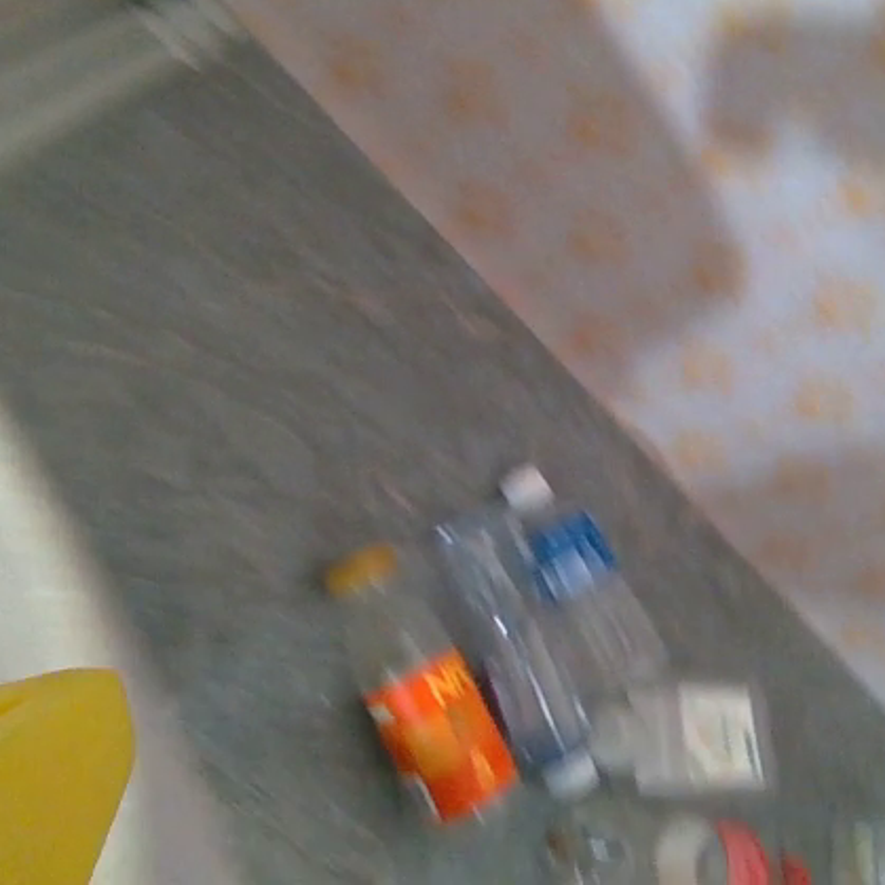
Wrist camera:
Measuring distance in pixels from the image's bottom edge, which of the yellow cap at (370, 567) or the bottle at (444, 746) is closer? -> The bottle.
Quick one, camera's view: which side of the bottle at (444, 746) is farther from the gripper, right or left? -> Left.
